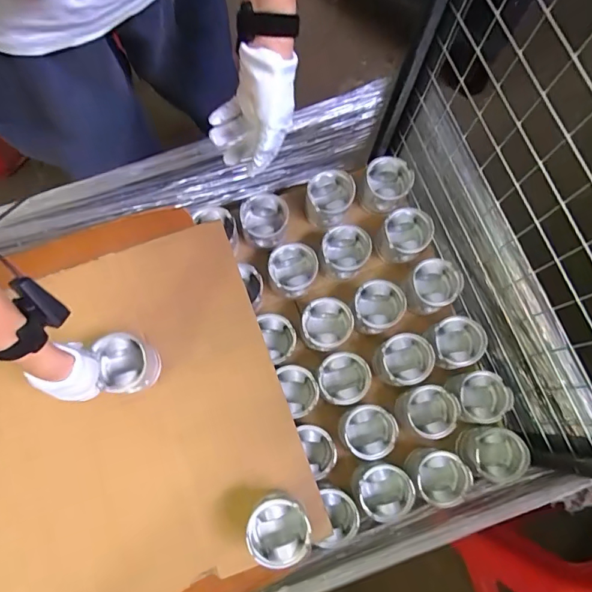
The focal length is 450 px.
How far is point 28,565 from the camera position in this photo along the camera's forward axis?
25.74 inches

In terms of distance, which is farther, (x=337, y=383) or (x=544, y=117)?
(x=337, y=383)

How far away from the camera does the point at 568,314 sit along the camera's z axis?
623mm

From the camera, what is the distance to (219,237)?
810 millimetres

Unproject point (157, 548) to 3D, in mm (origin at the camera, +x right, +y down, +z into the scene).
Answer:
(-223, 406, 693)

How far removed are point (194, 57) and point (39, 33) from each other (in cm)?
26.3

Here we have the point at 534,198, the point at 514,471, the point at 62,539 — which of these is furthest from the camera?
the point at 514,471

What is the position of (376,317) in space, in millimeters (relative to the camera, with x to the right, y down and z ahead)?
(144, 40, 809)

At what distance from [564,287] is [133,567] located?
0.762 m

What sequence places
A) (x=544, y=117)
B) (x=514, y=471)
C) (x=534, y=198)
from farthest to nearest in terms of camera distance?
(x=514, y=471)
(x=534, y=198)
(x=544, y=117)

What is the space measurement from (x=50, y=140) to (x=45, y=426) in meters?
0.454

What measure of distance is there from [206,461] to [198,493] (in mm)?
52

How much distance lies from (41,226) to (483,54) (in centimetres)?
73.6

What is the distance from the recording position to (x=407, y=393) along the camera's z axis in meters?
0.800

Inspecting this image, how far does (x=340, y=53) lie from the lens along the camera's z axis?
136.1cm

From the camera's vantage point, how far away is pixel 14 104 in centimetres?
53.0

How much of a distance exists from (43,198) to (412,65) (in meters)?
0.625

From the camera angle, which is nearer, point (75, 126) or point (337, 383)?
point (75, 126)

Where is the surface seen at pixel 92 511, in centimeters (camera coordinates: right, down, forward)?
(-33.3, 35.1, 70.3)

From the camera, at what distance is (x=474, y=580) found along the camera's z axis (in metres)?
0.883

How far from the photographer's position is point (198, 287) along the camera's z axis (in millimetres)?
794

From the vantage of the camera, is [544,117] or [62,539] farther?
[62,539]

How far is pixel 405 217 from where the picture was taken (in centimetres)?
86.8
